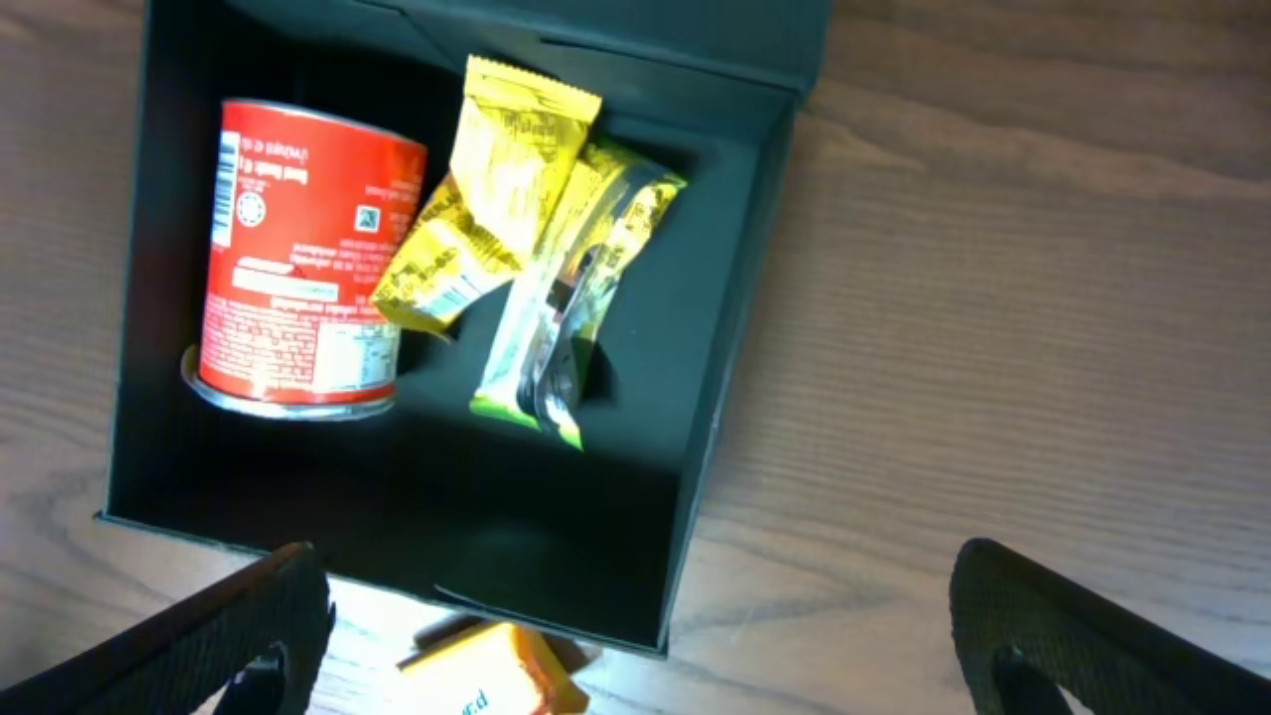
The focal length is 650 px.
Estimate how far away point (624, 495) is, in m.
0.28
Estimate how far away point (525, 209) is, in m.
0.23
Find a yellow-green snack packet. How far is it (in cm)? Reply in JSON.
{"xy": [620, 191], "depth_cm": 23.0}
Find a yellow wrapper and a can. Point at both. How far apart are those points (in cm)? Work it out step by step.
Yellow wrapper: pixel (527, 118), depth ≈ 21.7 cm
Can: pixel (320, 175), depth ≈ 20.3 cm
Offset across the image ≈ 6.7 cm
Depth offset = 21.7 − 20.3 = 1.4 cm
Total distance = √(offset across the image² + depth offset²) = √(6.7² + 1.4²) = 6.8 cm
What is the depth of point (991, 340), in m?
0.26
